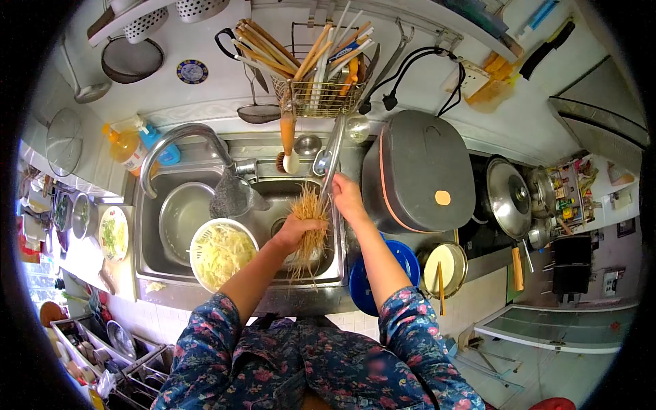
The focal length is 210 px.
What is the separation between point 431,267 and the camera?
0.624 meters

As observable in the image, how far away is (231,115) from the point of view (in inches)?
18.77

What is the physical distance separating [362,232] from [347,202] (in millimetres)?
73

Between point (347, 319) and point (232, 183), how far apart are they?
1.181 m

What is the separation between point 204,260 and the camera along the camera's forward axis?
463mm

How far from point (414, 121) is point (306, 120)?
11.94 inches

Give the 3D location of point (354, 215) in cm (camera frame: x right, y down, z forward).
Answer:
(3.9, 3.6, 44.1)

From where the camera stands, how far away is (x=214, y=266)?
0.461 m

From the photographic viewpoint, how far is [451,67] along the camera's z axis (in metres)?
0.329

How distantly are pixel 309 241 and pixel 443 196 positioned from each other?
31.8 centimetres

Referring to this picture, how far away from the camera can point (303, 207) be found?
464mm

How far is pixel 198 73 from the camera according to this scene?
307 millimetres

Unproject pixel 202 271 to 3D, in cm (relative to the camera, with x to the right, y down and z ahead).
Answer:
(-35.9, 19.5, 45.8)

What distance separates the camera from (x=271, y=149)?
26.65 inches

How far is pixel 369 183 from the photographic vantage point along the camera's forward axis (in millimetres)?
615

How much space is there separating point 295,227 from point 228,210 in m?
0.213

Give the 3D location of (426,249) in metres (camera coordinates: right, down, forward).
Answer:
(0.299, 0.168, 0.642)

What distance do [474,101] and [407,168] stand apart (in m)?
0.302
